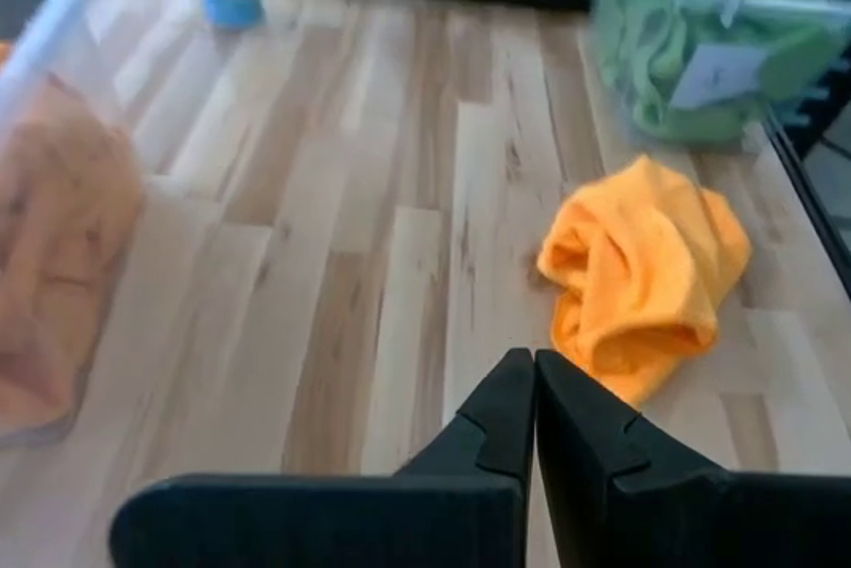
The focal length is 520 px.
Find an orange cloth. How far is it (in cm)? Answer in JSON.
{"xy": [646, 274], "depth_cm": 34.9}
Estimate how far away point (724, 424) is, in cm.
32.9
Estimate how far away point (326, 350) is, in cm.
32.8
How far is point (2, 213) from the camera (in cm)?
23.2
